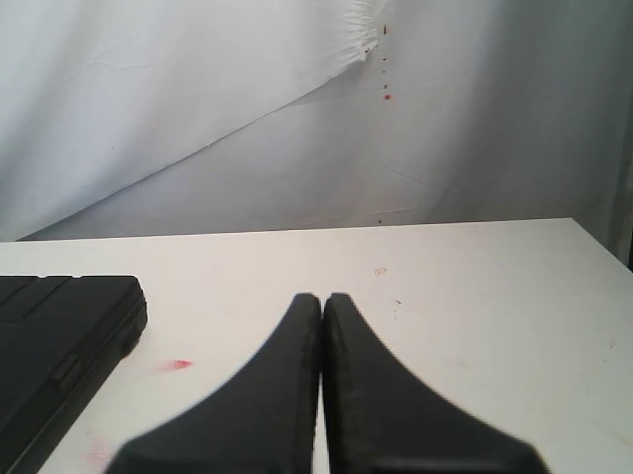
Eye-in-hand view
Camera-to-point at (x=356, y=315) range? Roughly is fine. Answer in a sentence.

Its depth is about 10 centimeters.

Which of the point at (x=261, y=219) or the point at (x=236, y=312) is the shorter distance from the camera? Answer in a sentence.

The point at (x=236, y=312) is nearer the lens.

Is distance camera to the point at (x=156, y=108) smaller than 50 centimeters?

No

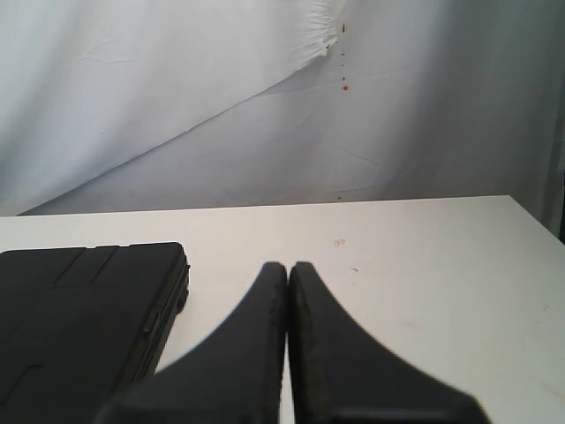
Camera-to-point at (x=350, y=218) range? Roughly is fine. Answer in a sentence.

Its depth is about 64 centimeters.

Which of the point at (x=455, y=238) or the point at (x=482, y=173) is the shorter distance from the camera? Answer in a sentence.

The point at (x=455, y=238) is nearer the lens.

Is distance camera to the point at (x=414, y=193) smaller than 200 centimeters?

Yes

